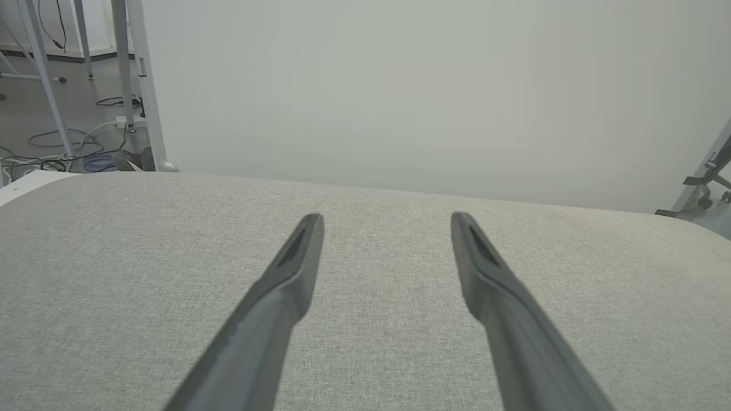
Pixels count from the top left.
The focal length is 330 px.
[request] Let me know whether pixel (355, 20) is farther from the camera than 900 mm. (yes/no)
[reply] No.
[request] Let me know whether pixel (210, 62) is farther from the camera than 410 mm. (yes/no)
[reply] Yes.
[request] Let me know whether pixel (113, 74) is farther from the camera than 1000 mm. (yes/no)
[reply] Yes.
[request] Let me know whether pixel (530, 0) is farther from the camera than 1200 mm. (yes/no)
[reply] No.
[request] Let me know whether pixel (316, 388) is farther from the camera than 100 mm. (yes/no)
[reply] Yes.
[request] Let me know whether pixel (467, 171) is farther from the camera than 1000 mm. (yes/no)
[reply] No.
